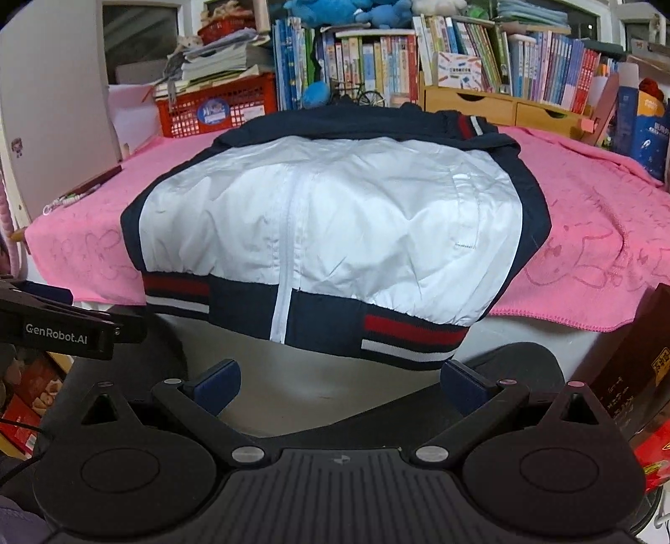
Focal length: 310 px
Q1. Say whether point (380, 227) is located less than 150mm from the camera that shot this.
A1. no

Q2. Give an estimate of the distance between the pink towel located at (594, 250) and point (536, 101). Report lengths in mm.
A2. about 648mm

Q3. Which sits in front relative to the camera, point (399, 295) or point (536, 101)?
A3. point (399, 295)

Q4. From where the camera stands, is point (457, 130) or point (342, 169) closer?
A4. point (342, 169)

Q5. Estimate how far from the lens the pink towel located at (594, 250) is. Report lengths in mm.
A5. about 206mm

Q6. How distant is point (457, 130) from point (261, 393) (mm)?
A6. about 475mm

